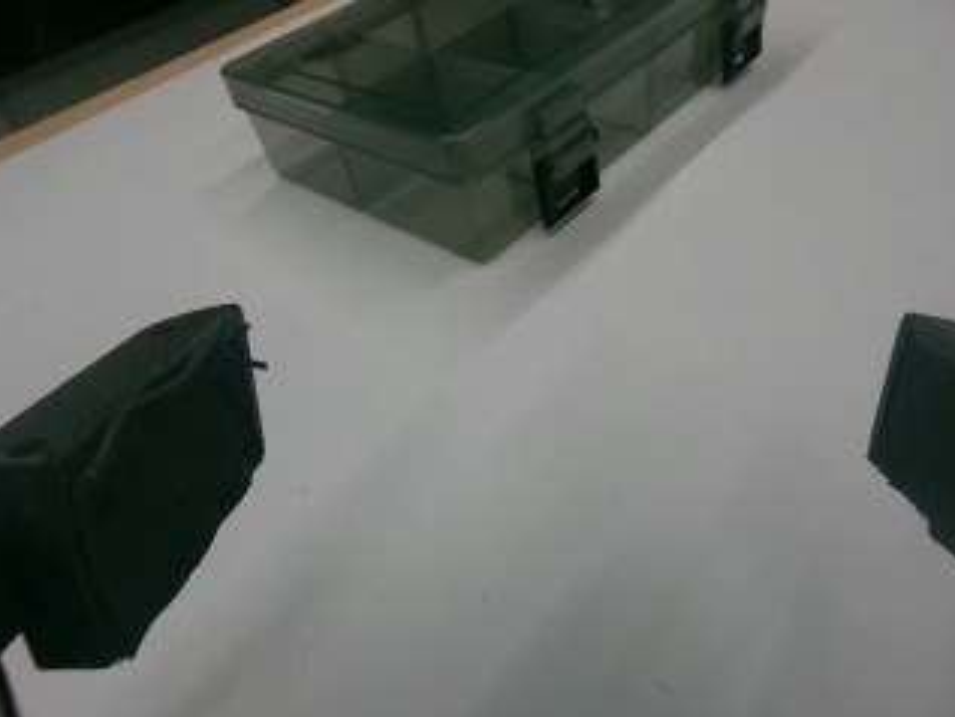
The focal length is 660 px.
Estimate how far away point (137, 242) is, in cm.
26.2
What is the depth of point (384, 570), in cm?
14.5
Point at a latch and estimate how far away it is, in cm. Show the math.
Location: (564, 134)
Endpoints: (558, 93), (569, 216)
Span in pixels = √((569 − 558)² + (216 − 93)²) = 123 px
True span ≈ 3.9 cm
Depth = focal length × true span / span in pixels = 660 × 3.9 / 123 = 20.9 cm
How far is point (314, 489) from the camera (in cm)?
16.4
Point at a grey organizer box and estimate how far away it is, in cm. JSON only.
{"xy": [426, 118], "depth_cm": 19.5}
